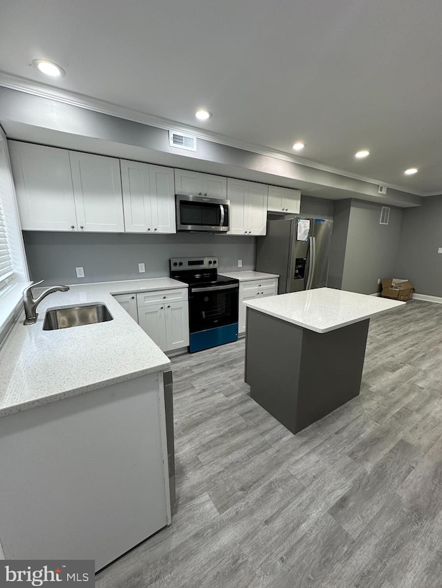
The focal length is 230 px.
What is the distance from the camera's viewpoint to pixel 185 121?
2.26 m

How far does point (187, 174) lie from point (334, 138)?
5.66 feet

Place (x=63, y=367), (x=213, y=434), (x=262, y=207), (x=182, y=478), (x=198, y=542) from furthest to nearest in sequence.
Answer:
1. (x=262, y=207)
2. (x=213, y=434)
3. (x=182, y=478)
4. (x=198, y=542)
5. (x=63, y=367)

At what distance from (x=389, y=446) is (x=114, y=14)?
10.4 feet

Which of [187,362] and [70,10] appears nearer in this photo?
[70,10]

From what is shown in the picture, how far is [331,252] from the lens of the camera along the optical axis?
5.22 meters

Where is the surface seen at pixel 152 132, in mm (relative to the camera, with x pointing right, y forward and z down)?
(-652, 2200, -1533)

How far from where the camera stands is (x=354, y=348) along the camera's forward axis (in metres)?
2.01

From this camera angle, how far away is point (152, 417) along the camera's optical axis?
1.04 meters

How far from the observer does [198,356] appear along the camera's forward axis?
117 inches

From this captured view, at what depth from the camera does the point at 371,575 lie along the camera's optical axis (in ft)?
3.40

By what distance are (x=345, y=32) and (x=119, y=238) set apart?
2.65 meters

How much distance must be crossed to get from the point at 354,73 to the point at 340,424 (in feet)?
8.56

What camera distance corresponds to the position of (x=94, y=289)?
2557 millimetres

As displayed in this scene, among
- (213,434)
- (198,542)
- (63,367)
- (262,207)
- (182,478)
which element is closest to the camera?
(63,367)

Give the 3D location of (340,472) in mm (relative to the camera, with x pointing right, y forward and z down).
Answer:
(775, 1506, 1162)

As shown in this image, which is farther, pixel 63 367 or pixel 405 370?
pixel 405 370

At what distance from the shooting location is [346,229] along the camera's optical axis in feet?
16.1

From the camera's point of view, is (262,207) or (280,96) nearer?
(280,96)

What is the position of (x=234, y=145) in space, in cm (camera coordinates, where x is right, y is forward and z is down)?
(16, 267, -171)

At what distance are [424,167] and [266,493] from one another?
4864 millimetres

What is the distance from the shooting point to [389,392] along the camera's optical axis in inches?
90.4

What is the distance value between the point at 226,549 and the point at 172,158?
3.05 meters
